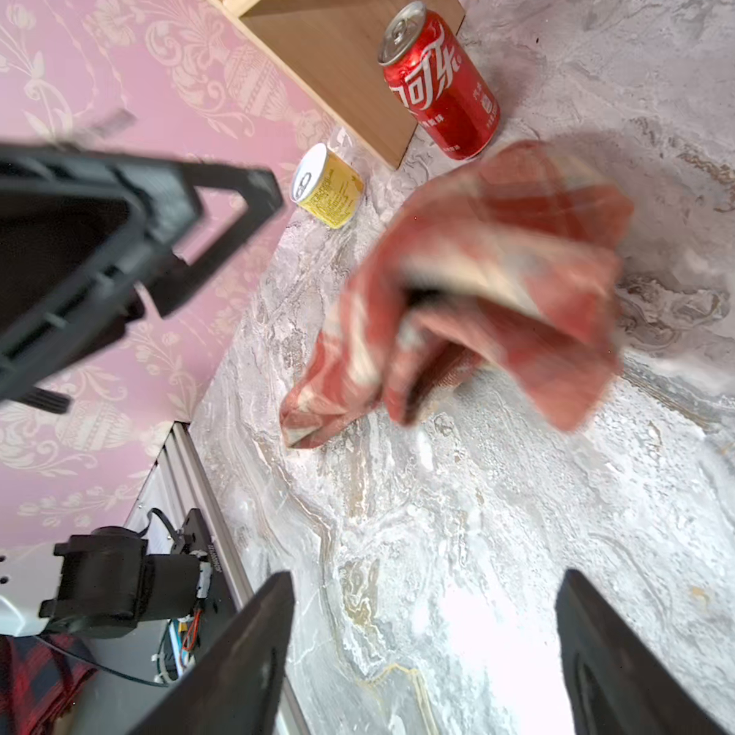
[request] How far ahead of your fingertips is the plaid cloth at (489, 271), counting only the way the gripper faces? Answer in a sentence.
[reply] The along-axis distance from the fingertips to the plaid cloth at (489, 271) works out to 10.7 centimeters.
[request] How far to the left or right of where the gripper is pointing is the red cola can? Answer in a sentence.
[reply] With respect to the gripper tips, the lateral displacement of the red cola can is 1.2 centimeters right.
[request] how much up/down does the arm need to go, in the gripper's frame, to face the red cola can straight on
Answer in a sentence.
[reply] On the wrist cam picture, the red cola can is away from where the fingers aim, vertically, by 12.7 centimeters up.
[request] Where's the plaid cloth at (489, 271) relative to the claw, left or right? Answer in a sentence.
[reply] The side of the gripper that the plaid cloth at (489, 271) is on is the right.
[request] Tell me the distance from the viewpoint to the red cola can. Answer in a sentence.
[reply] The estimated depth of the red cola can from the camera is 34.1 centimeters.
[request] On the wrist camera, does the arm need to shift up or down to be pointed dead at the plaid cloth at (489, 271)? Answer in a sentence.
[reply] Per the wrist feed, pointing the jaws at the plaid cloth at (489, 271) needs a move up.
